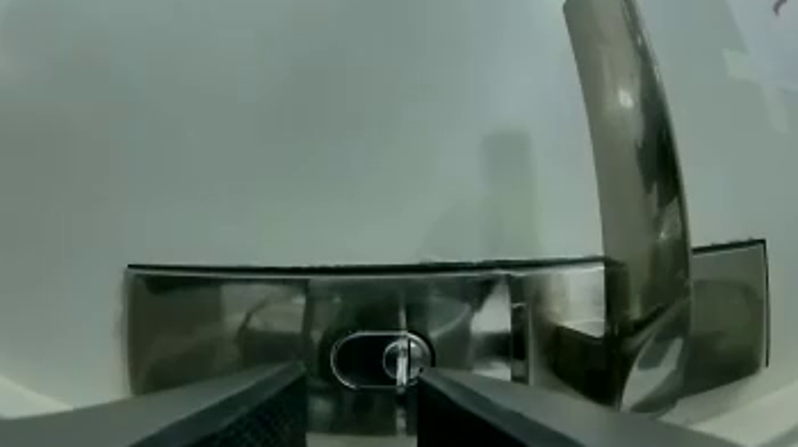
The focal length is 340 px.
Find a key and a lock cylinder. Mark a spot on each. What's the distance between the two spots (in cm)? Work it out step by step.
Key: pixel (404, 356), depth ≈ 12.6 cm
Lock cylinder: pixel (359, 356), depth ≈ 12.8 cm
Offset across the image ≈ 1.8 cm
Depth offset = 12.8 − 12.6 = 0.2 cm
Distance = √(offset across the image² + depth offset²) = √(1.8² + 0.2²) = 1.8 cm
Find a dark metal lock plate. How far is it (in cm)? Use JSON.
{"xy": [204, 322], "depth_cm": 13.7}
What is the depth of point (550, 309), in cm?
12.6
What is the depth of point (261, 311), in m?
0.136
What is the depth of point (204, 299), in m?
0.140
